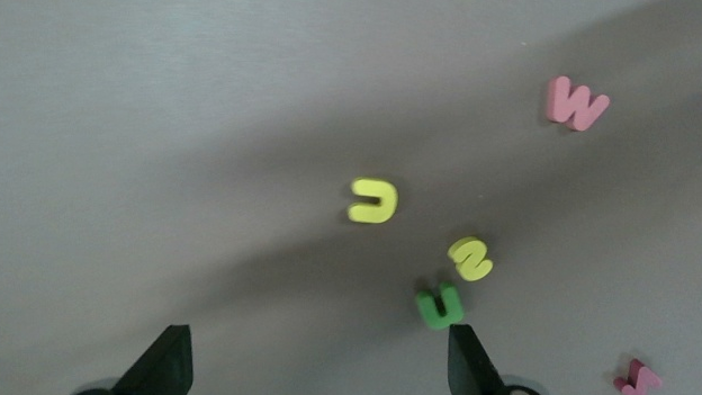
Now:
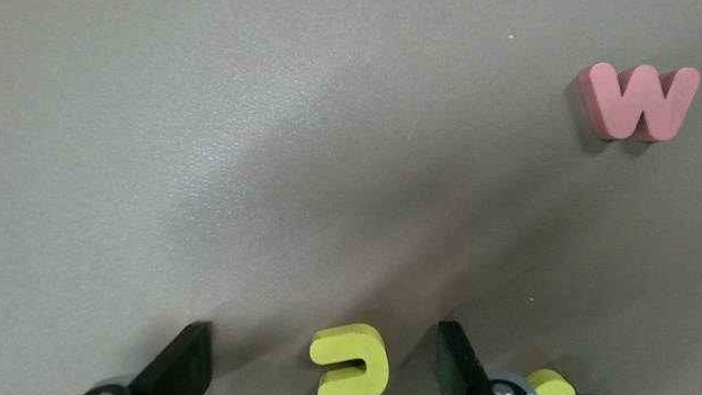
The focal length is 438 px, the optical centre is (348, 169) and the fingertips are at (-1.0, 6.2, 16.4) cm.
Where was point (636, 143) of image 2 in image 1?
[565, 128]
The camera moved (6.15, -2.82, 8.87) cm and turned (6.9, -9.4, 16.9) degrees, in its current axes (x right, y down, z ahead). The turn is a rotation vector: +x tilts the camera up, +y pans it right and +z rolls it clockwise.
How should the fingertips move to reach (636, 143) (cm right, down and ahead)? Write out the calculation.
Same point in image 1: (565, 128)
Lens distortion: small
With the camera's turn undone = (565, 128) rotated by (-6.9, 9.4, -16.9) degrees = (642, 101)
Parallax in y = 101 − 143 = -42 px
Pixels from centre = 101 − 169 = -68 px
Depth = (focal length × move down − pixels from centre × move ahead) / parallax = (438 × (-2.82) − (-68) × 8.87) / (-42) = (-1235.16 − (-603.16)) / (-42) = -632 / (-42) = 15.0 cm
Right of the camera = (x − centre x) × depth / focal length = (636 − 348) × 15.0 / 438 = 9.9 cm
Down from the camera = (y − centre y) × depth / focal length = (143 − 169) × 15.0 / 438 = -0.9 cm
From the fingertips = (right, down, depth) − fingertips = (9.9, -0.9, 15.0) − (-1.0, 6.2, 16.4) = (10.9, -7.1, -1.4) cm
Would closing now pinch that exact spot? no
